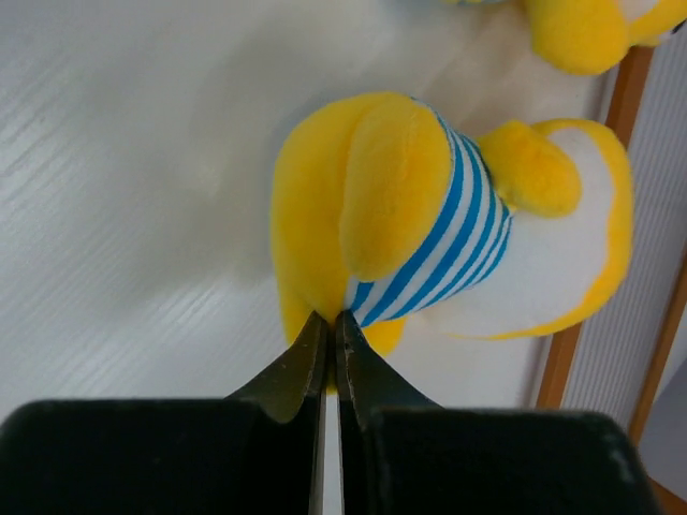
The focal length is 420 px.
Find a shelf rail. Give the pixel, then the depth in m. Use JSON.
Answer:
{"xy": [558, 366], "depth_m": 0.312}

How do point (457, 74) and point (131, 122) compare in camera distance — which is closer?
point (131, 122)

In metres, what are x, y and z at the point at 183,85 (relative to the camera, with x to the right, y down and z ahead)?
(-0.060, -0.066, 0.157)

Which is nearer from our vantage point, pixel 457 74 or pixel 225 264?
pixel 225 264

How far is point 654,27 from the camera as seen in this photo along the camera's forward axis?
0.186m

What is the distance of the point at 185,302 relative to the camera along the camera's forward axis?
18.1cm

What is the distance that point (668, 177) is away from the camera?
350mm

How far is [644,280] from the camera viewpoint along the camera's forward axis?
0.380 meters

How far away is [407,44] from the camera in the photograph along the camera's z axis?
7.73 inches

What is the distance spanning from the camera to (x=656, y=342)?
1.376ft

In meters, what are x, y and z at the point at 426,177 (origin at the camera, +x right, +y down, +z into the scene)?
(0.024, -0.024, 0.123)

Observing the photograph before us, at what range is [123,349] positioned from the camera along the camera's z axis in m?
0.174

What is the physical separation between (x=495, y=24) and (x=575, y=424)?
23.6 centimetres

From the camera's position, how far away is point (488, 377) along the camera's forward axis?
11.94 inches

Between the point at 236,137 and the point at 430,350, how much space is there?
17.3cm

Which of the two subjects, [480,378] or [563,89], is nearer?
[563,89]

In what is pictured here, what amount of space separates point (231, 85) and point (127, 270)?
0.084 m

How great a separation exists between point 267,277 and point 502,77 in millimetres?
167
